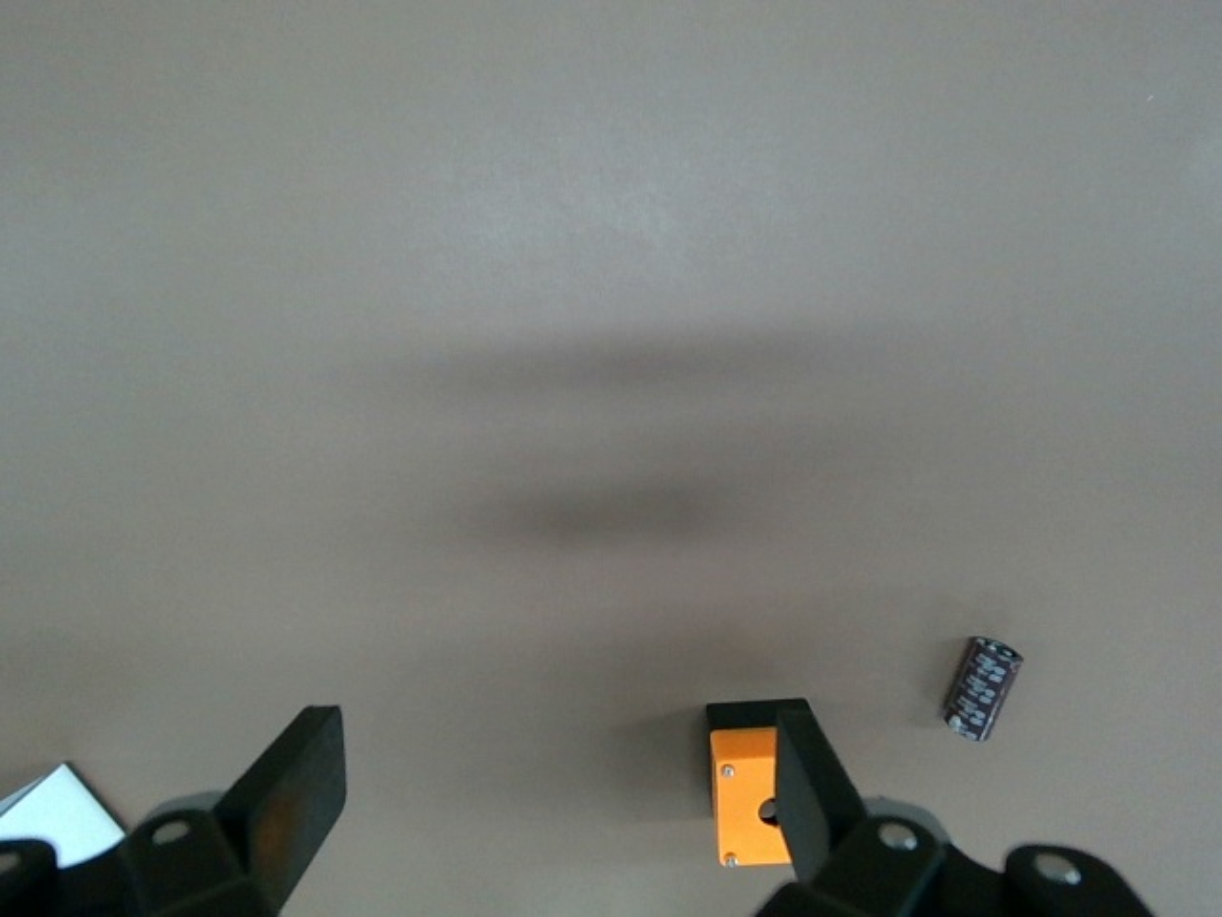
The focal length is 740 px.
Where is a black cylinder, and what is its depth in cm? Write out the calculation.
Position in the image: (984, 688)
Edge pixels: (960, 734), (999, 642)
Size in the image = √((999 − 960)² + (734 − 642)²) = 100 px
Physical size ≈ 6.6 cm
Depth = focal length × physical size / size in the image = 740 × 6.6 / 100 = 48.8 cm
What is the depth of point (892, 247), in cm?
43.3
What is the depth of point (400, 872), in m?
0.545
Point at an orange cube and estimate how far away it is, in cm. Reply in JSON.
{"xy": [745, 801], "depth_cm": 45.9}
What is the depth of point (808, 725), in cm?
13.8
